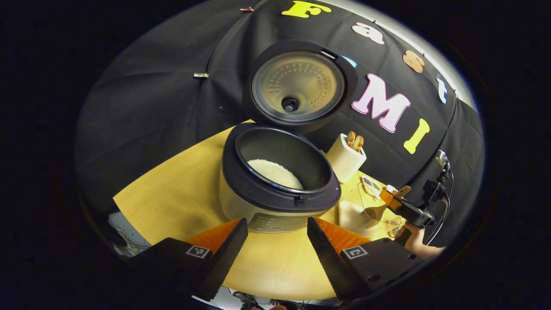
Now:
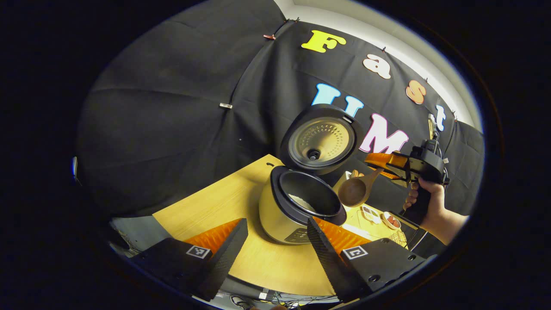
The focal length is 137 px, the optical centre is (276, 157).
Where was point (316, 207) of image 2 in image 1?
[300, 177]
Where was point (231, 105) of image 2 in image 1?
[207, 74]
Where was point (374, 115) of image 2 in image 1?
[370, 75]
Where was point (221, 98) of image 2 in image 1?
[195, 69]
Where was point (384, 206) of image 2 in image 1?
[387, 178]
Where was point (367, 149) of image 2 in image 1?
[365, 110]
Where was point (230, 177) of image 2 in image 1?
[197, 146]
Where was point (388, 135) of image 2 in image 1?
[387, 97]
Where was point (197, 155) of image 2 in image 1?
[177, 131]
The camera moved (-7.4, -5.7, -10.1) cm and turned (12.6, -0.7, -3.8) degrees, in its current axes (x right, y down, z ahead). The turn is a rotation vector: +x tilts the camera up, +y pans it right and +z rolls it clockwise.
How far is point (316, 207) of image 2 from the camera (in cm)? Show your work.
Same point in image 1: (300, 177)
Lens distortion: too large to triangulate
Estimated depth: about 43.2 cm
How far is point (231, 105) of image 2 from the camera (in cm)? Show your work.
Same point in image 1: (207, 74)
Lens distortion: too large to triangulate
Estimated depth: about 85.3 cm
